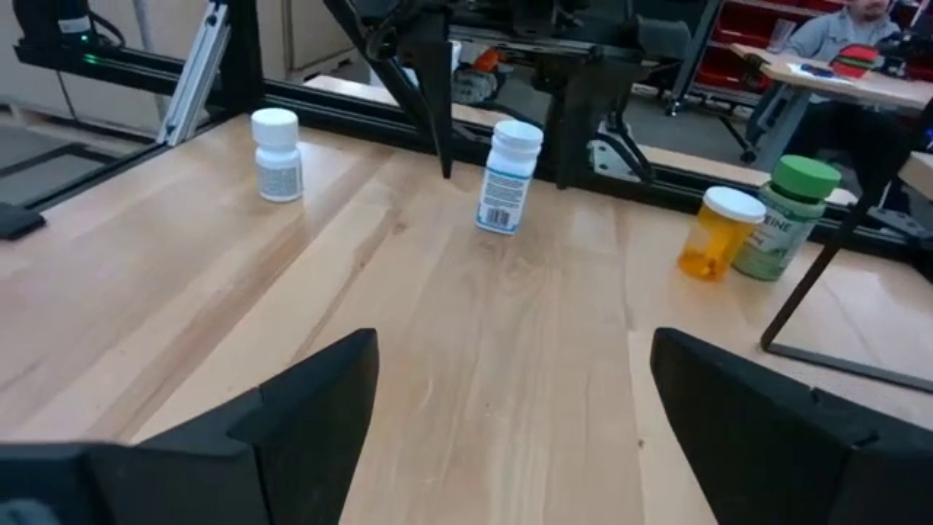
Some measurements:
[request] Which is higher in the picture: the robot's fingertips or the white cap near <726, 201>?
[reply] the white cap near <726, 201>
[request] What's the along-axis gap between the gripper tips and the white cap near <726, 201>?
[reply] 26 centimetres
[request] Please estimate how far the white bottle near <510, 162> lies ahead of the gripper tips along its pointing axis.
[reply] 27 centimetres
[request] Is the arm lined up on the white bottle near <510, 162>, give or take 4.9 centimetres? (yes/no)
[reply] yes
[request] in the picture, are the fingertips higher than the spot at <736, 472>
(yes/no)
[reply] yes
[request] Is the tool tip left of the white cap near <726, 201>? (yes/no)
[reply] yes
